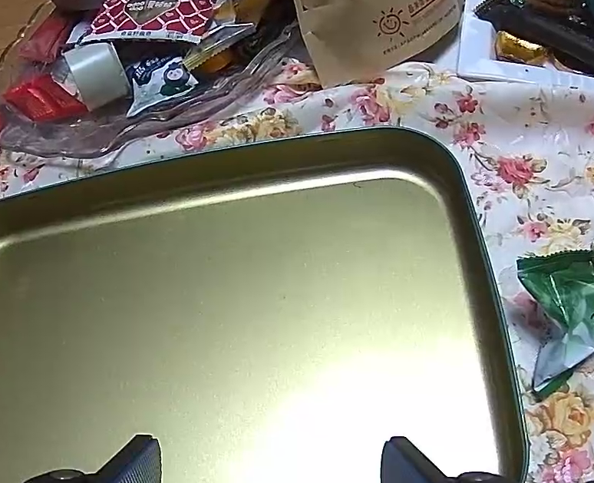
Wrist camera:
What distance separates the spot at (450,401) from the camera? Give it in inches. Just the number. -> 9.9
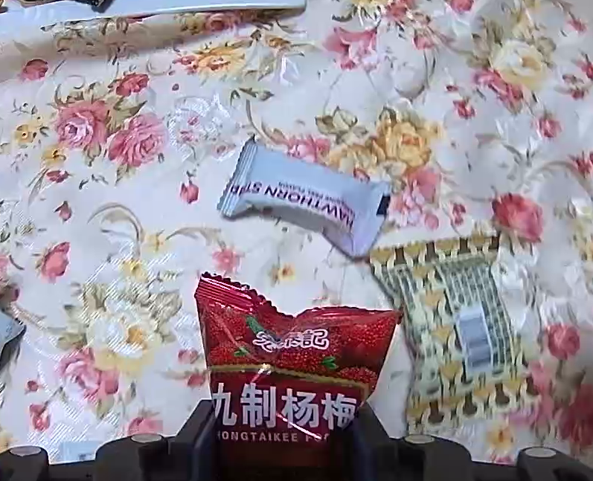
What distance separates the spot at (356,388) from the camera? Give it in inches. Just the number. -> 5.2
